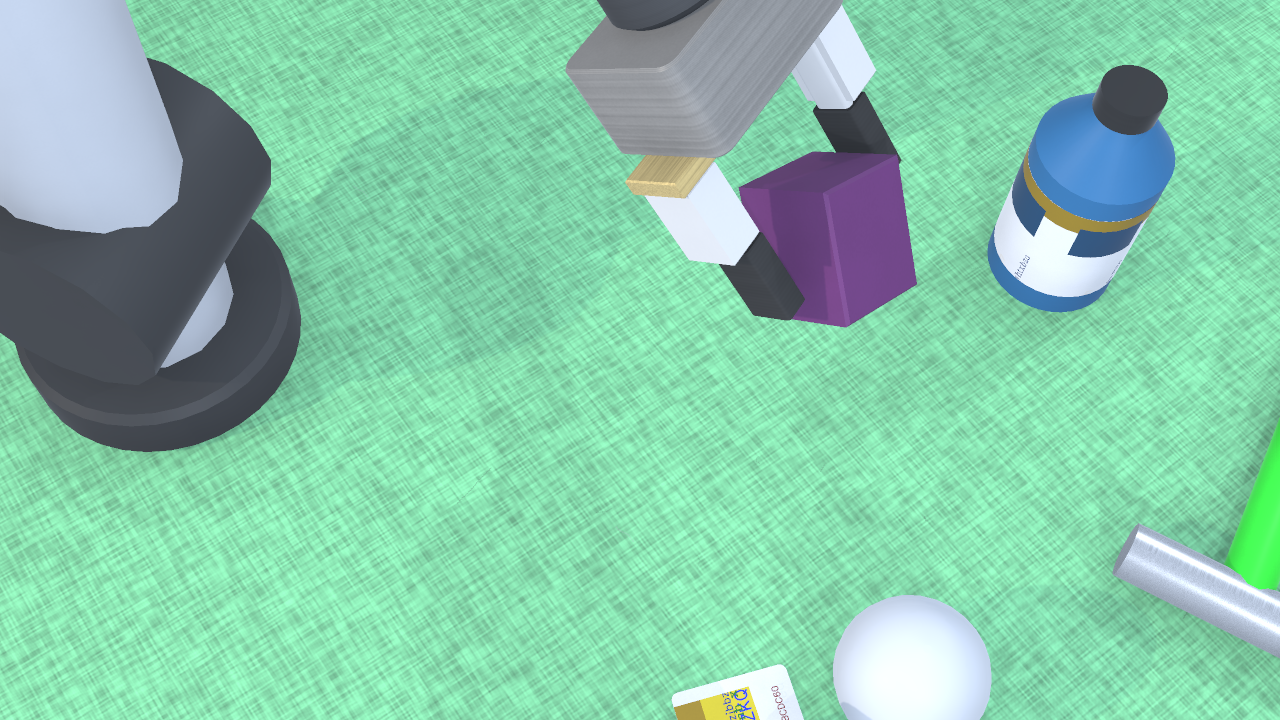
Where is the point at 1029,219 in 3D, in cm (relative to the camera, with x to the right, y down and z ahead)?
(19.1, -6.9, 70.5)

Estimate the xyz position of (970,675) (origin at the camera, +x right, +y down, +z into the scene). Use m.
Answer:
(0.135, 0.129, 0.588)

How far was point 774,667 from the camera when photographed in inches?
25.52

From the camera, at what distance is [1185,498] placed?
0.70 metres

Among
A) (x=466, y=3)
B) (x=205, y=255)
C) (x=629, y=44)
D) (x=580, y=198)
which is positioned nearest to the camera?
(x=629, y=44)

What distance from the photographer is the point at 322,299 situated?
73.8 centimetres

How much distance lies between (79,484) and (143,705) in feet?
0.38

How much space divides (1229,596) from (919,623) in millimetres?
158

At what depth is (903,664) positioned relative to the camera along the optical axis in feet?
1.92

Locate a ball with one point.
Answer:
(911, 663)

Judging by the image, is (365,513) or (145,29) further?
(145,29)

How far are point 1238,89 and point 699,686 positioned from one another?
476 mm

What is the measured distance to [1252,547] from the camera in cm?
66.0

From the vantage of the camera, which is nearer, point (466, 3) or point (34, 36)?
point (34, 36)

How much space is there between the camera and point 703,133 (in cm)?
39.3

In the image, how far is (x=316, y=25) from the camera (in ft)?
2.72

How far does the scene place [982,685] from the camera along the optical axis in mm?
593

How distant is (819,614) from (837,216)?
27.7cm
